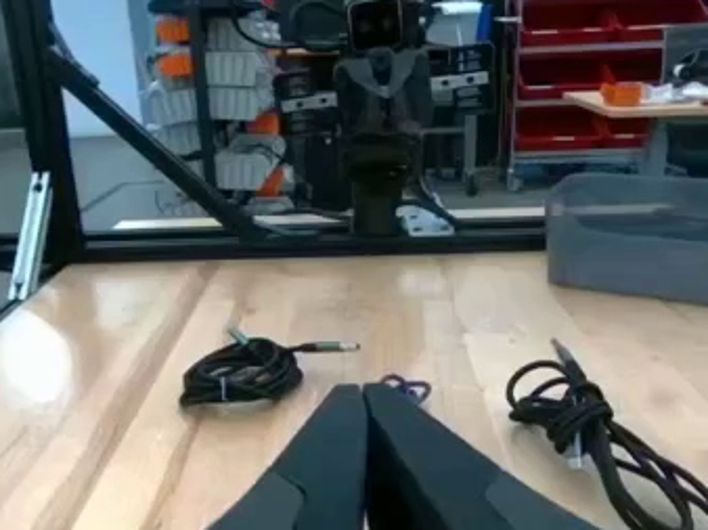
In which lateral direction, left or right, does the tight black coil near (x=244, y=369) sit relative to the gripper?
A. right
B. left
Answer:
B
Along the approach direction, how far must the gripper still advance to reach the tight black coil near (x=244, y=369)?
A. 316 mm
B. 480 mm
Answer:
A
